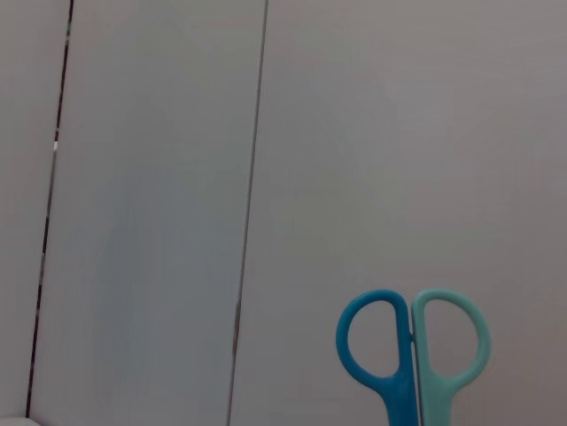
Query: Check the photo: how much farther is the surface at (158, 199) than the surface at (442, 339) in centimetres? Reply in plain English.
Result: The front-to-back separation from the surface at (442, 339) back to the surface at (158, 199) is 22.0 centimeters.
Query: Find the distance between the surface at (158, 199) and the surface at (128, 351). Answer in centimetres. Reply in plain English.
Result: The real-world distance between the surface at (158, 199) and the surface at (128, 351) is approximately 17.3 centimeters.
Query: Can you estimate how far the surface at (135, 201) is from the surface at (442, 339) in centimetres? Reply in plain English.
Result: The real-world distance between the surface at (442, 339) and the surface at (135, 201) is approximately 38.7 centimeters.
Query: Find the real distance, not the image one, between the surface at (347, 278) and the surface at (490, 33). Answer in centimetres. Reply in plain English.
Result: The distance from the surface at (347, 278) to the surface at (490, 33) is 20.4 centimeters.
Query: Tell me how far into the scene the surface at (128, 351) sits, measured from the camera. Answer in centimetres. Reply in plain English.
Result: The picture puts the surface at (128, 351) at a depth of 60.4 centimeters.
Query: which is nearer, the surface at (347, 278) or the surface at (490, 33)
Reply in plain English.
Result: Between the surface at (347, 278) and the surface at (490, 33), the one that comes first in depth is the surface at (490, 33).
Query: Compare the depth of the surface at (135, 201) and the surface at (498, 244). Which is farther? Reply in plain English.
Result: Measured from the camera, the farther of the surface at (135, 201) and the surface at (498, 244) is the surface at (135, 201).
